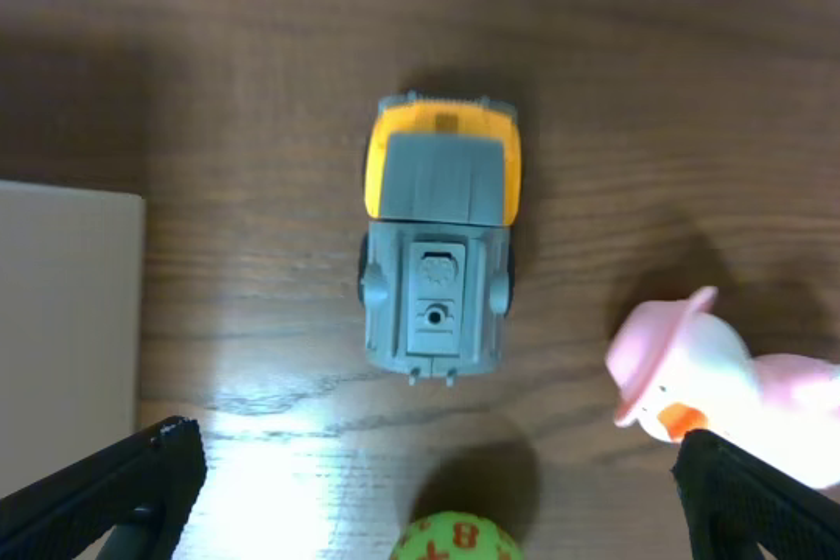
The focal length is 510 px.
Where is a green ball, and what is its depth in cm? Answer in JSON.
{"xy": [451, 535], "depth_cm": 20.4}
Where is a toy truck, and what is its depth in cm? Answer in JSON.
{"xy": [442, 171], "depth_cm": 16.3}
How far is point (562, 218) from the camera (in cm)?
22.8
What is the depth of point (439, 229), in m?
0.163
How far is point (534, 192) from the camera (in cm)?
22.7
